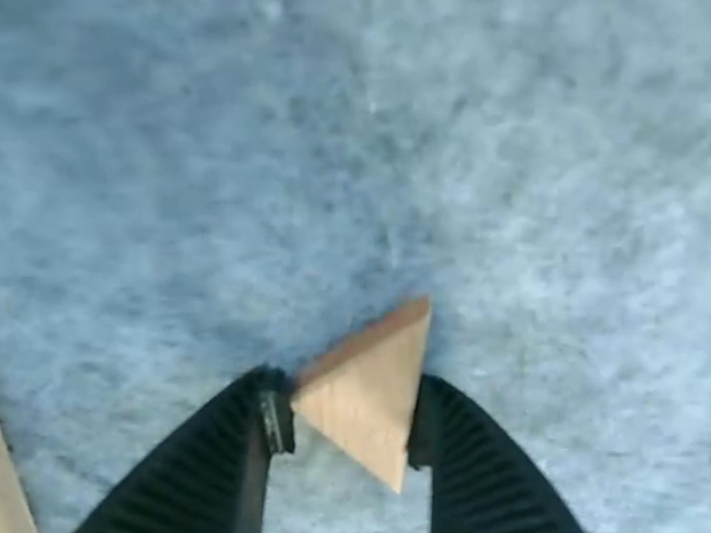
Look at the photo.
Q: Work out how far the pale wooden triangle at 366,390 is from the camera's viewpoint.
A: ~10.4 centimetres
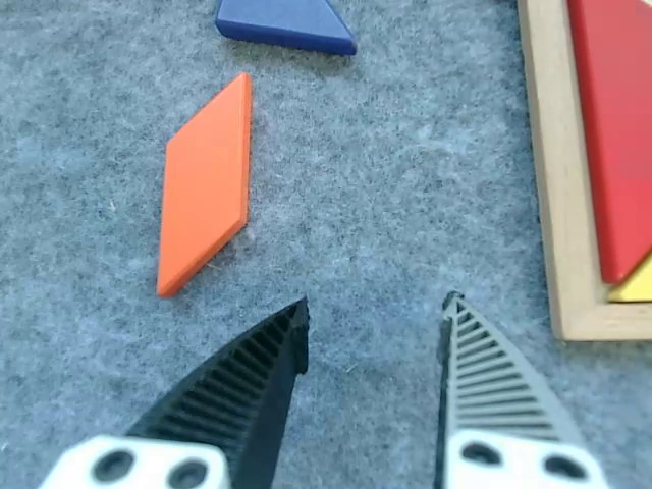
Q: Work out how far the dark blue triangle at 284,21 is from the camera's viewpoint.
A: ~14.4 centimetres
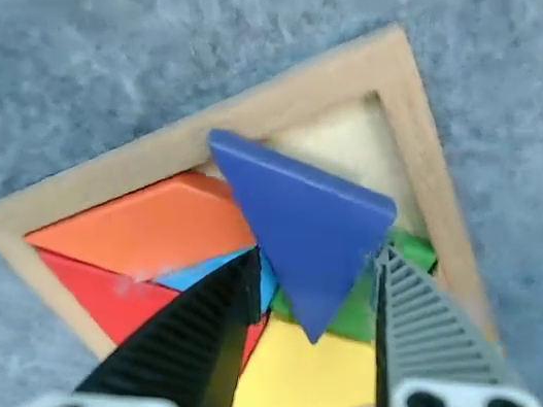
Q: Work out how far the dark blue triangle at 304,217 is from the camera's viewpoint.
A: ~11.0 centimetres
